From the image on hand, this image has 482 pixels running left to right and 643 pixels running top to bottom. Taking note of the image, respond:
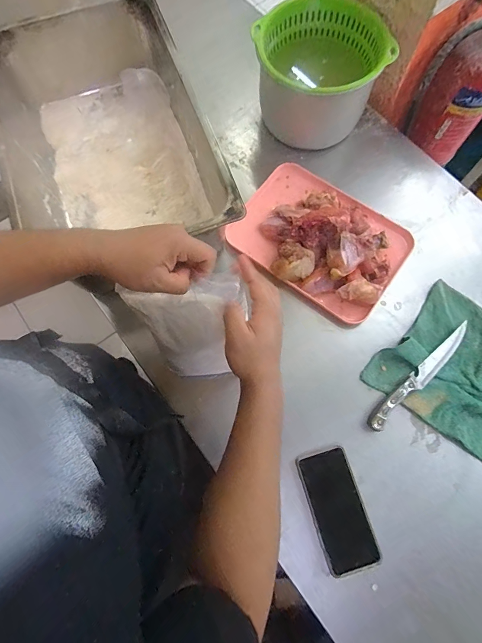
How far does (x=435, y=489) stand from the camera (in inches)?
20.91

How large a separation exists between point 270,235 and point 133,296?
0.987ft

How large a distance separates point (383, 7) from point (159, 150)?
469 mm

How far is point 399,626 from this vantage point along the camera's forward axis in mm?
526

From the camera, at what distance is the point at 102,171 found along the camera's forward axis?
0.671 m

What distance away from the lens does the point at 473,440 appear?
52.6cm

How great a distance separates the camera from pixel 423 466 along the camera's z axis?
53.5 centimetres

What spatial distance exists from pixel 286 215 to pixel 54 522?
21.75 inches

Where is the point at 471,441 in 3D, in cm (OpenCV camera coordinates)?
(35.8, 18.7, 52.5)

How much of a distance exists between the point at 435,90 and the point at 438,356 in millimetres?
513

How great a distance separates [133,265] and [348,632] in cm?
67.1

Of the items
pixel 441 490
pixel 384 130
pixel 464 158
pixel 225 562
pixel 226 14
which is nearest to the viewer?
pixel 225 562

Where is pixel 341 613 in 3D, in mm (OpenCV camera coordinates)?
(177, 516, 596)

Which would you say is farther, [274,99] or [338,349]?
[274,99]

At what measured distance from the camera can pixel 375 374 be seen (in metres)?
0.566

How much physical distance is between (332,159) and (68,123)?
565 mm

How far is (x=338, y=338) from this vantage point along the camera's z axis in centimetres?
60.4

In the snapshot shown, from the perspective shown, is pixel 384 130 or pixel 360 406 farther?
pixel 384 130

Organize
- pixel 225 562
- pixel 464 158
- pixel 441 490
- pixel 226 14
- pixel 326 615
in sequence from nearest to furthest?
pixel 225 562 → pixel 441 490 → pixel 326 615 → pixel 226 14 → pixel 464 158

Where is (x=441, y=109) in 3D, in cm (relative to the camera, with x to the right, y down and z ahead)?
(39.7, -42.0, 67.0)

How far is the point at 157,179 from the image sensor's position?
26.53 inches

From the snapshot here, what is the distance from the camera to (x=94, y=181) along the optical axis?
67.0 cm
